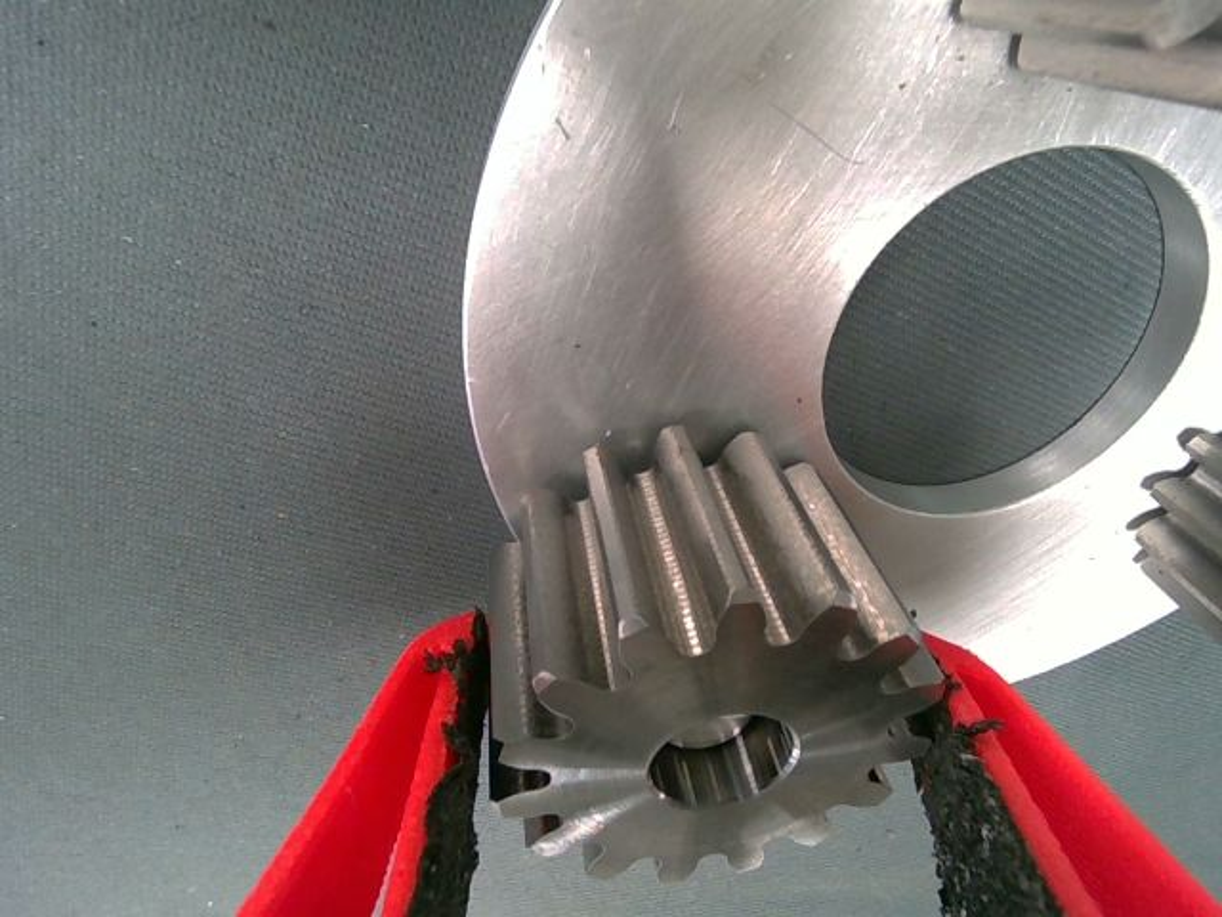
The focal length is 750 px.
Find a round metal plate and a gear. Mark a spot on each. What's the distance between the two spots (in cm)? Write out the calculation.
Round metal plate: at (707, 163), depth: about 7.9 cm
Gear: at (711, 667), depth: about 7.2 cm
Difference in the image plane: about 5.2 cm
Depth difference = 7.9 - 7.2 = 0.7 cm
Distance = sqrt(difference in the image plane^2 + depth difference^2) = sqrt(5.2^2 + 0.7^2) = 5.2 cm
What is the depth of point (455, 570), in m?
0.115
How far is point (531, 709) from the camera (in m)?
0.076
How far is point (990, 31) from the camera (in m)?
0.075
